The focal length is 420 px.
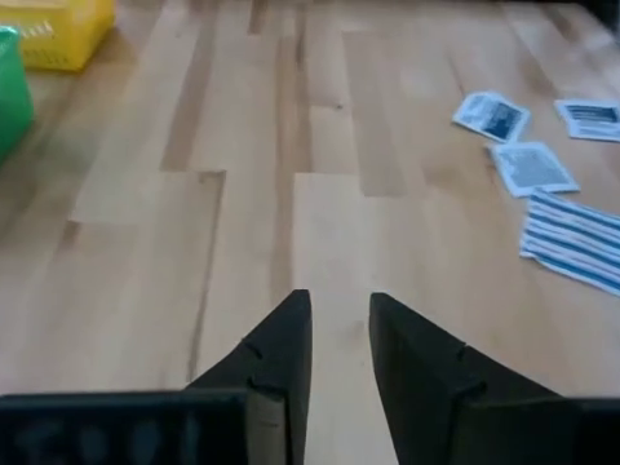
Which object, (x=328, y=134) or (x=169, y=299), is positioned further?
(x=328, y=134)

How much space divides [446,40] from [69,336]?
38.9cm

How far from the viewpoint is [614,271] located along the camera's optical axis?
236 mm

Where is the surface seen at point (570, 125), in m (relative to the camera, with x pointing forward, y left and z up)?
(0.321, -0.199, 0.082)

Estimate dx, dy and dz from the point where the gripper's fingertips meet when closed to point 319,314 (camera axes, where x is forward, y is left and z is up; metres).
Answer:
(0.102, 0.004, -0.021)

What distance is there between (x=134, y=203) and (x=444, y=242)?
186 millimetres

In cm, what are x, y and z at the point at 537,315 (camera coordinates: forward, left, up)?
(21.6, -11.8, -4.3)

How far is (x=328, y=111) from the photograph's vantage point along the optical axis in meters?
0.32

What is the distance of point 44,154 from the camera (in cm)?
27.4

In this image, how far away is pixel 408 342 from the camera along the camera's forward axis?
76 millimetres

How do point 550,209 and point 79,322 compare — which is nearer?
point 79,322

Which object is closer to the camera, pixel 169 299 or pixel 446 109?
pixel 169 299

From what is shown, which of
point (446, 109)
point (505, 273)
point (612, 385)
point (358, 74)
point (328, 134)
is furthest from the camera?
point (358, 74)

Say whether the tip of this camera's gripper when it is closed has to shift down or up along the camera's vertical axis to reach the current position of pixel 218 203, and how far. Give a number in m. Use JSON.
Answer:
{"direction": "up", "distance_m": 0.038}

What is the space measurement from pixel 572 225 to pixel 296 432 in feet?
0.82

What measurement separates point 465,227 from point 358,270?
75mm

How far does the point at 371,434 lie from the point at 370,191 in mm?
144

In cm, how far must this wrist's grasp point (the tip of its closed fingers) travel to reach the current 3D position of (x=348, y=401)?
9.4

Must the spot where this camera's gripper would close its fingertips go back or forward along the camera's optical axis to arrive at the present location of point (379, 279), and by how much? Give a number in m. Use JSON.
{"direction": "forward", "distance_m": 0.116}

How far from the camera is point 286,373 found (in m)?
0.06

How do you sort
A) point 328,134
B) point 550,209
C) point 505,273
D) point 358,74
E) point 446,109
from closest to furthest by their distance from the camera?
point 505,273 < point 550,209 < point 328,134 < point 446,109 < point 358,74

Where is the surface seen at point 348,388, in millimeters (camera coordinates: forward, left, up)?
(189, -17, -70)

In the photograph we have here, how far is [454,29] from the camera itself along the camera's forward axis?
0.41 meters

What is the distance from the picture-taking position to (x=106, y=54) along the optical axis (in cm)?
35.2

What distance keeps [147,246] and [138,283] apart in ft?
0.08

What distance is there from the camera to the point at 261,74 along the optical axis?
344 millimetres

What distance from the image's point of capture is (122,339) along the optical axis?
0.648ft
